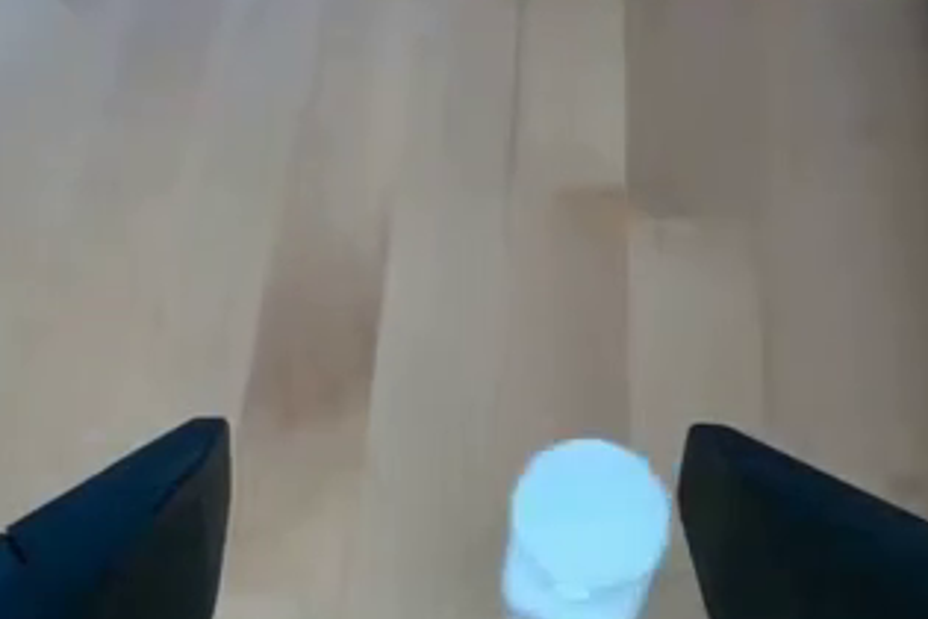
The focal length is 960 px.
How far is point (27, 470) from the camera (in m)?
0.357
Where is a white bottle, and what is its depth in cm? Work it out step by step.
Pixel: (590, 505)
Edges: (512, 543), (661, 559)
Size in pixels = sqrt((661 - 512)**2 + (559 - 543)**2) = 150 px
Physical size ~ 3.6 cm
Depth = focal length * physical size / size in pixels = 960 * 3.6 / 150 = 23.0 cm
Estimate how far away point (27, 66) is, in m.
0.459
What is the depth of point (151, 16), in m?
0.466
